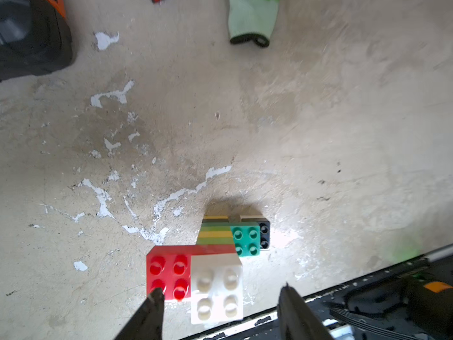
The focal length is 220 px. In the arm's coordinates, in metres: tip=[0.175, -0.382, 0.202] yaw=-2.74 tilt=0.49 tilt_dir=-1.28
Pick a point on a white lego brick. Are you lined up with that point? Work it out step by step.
White lego brick: pixel (216, 270)
Going straight down, the gripper lands at: (222, 268)
Offset right in the image ≈ -0.004 m
Offset up in the image ≈ -0.002 m
Image right, in the arm's axes = (cos(yaw), sin(yaw)) = (cos(-2.74), sin(-2.74)) = (-0.920, -0.391)
Image up, in the arm's axes = (-sin(yaw), cos(yaw)) = (0.391, -0.920)
Move = offset right × image right + offset up × image up = -0.004 × (-0.920, -0.391) + (-0.002) × (0.391, -0.920) = (0.003, 0.003) m
Goal = tip + move = (0.175, -0.382) + (0.003, 0.003) = (0.178, -0.379) m
Distance to move = √(0.003² + 0.003²) = 0.004 m
Lined up (within 0.02 m)? 0.004 < 0.02, so yes
